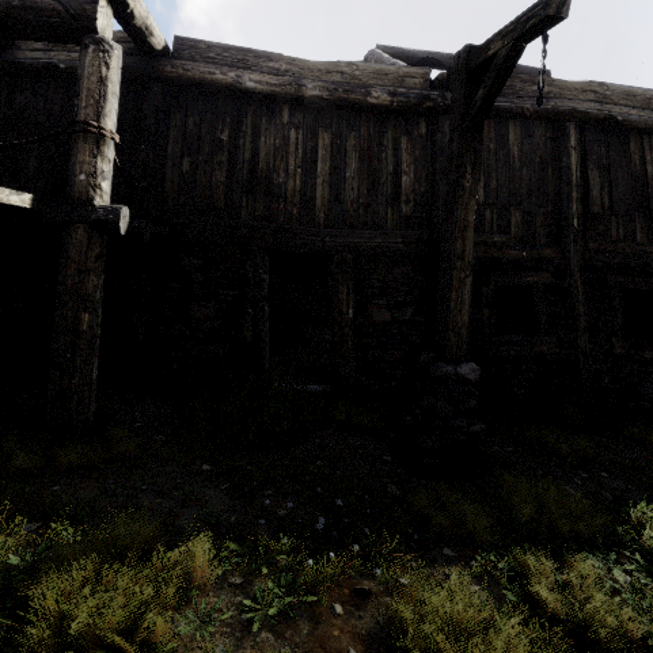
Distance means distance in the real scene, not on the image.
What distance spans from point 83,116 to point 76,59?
9.76 feet

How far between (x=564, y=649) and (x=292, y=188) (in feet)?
20.7

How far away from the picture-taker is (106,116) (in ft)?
14.8

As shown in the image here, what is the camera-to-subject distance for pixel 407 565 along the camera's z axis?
3.32 meters

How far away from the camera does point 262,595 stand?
2.94 m

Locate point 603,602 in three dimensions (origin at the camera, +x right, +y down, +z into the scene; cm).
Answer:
(204, 202, 338)

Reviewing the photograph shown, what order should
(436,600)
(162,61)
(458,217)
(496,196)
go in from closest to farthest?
1. (436,600)
2. (458,217)
3. (162,61)
4. (496,196)

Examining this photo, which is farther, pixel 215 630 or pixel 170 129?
pixel 170 129

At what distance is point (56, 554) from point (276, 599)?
4.68 feet

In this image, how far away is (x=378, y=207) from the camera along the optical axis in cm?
722

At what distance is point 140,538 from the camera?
312 centimetres

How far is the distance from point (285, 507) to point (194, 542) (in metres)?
1.20

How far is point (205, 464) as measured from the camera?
14.9ft

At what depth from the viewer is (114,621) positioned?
2.41 meters

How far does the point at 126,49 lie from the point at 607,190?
8545 mm

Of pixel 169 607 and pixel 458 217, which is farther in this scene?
pixel 458 217

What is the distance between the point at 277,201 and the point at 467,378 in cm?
403

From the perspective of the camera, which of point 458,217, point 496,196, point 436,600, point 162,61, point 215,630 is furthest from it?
point 496,196

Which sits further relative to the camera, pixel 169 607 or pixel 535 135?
pixel 535 135

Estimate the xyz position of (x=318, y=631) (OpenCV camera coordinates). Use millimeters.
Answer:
(-53, 1862, 2793)

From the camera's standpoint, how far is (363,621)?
115 inches

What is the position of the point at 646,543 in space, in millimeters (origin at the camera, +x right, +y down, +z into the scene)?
(2889, 1937, 4103)

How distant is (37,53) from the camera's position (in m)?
6.31
